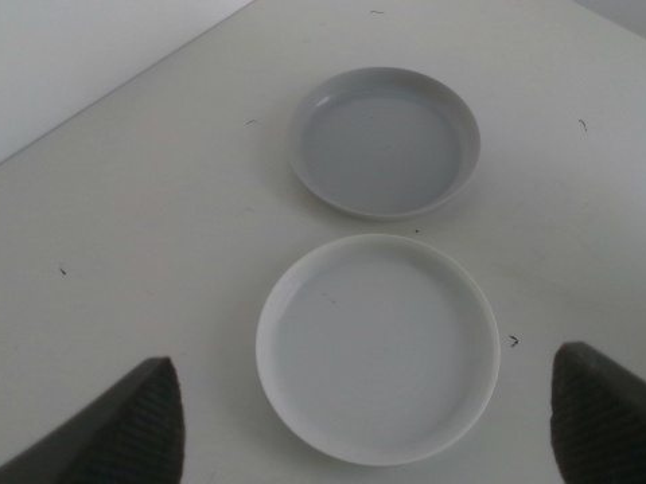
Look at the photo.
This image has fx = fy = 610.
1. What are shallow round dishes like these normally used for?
They are normally used for holding or serving food or small items.
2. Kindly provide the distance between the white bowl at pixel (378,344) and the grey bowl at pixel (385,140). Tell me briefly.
That's roughly 24.0 cm.
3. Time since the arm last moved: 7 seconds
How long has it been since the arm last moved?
It has been 7 seconds since the arm last moved.
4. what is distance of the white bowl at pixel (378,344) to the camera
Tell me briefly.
Somewhere near 48.9 cm.
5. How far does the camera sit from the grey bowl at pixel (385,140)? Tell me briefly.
Approximately 63.5 cm.
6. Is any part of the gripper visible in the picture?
Yes, its dark fingers are.
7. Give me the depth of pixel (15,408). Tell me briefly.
Close to 48.4 cm.
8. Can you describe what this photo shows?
Two shallow round dishes, one grey and one white, sit on a pale surface with a few small dark marks or specks around them. Both look empty of any food or larger items. Dark, blurry gripper fingers show at the lower left and lower right edges.
